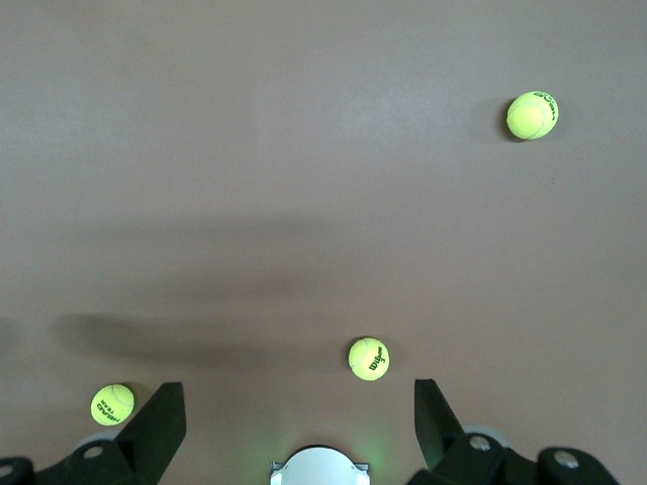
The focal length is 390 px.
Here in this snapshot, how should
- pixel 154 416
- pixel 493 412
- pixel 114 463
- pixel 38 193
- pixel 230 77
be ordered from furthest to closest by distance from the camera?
pixel 493 412, pixel 38 193, pixel 230 77, pixel 154 416, pixel 114 463

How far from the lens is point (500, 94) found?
0.595 meters

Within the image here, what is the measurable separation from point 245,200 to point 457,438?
0.569m

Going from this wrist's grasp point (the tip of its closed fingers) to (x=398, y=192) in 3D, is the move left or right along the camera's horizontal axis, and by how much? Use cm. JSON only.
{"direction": "right", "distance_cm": 12.9}

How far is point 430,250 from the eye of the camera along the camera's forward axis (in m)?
0.652

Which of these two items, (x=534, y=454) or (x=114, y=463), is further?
(x=534, y=454)

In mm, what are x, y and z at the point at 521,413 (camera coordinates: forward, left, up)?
(716, -361, -314)

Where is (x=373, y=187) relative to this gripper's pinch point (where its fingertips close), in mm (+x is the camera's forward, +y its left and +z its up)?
(468, -88, 151)

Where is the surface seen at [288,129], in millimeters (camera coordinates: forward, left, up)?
(615, 59, 180)

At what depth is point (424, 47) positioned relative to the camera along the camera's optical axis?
58.3 centimetres

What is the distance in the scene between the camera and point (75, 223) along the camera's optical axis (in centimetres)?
65.8

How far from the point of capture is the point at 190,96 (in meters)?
0.607

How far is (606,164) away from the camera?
61.3 cm

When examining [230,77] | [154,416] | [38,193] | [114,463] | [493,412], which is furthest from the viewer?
[493,412]

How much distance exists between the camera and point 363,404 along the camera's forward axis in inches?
28.39

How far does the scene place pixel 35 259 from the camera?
26.52 inches

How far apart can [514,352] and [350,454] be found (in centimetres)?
36.1

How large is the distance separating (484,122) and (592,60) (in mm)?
178

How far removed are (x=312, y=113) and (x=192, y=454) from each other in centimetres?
67.3

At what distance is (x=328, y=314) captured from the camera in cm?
68.3

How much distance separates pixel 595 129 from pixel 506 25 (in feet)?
0.697

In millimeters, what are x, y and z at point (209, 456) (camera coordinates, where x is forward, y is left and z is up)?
(755, 226, -413)

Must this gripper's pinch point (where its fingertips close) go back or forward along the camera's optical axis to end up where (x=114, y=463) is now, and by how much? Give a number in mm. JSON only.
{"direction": "back", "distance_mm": 64}

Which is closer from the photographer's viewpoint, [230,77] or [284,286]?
[230,77]

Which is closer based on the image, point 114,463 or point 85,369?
point 114,463

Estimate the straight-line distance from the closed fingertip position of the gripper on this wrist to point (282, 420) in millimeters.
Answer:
635

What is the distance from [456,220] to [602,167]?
0.789 ft
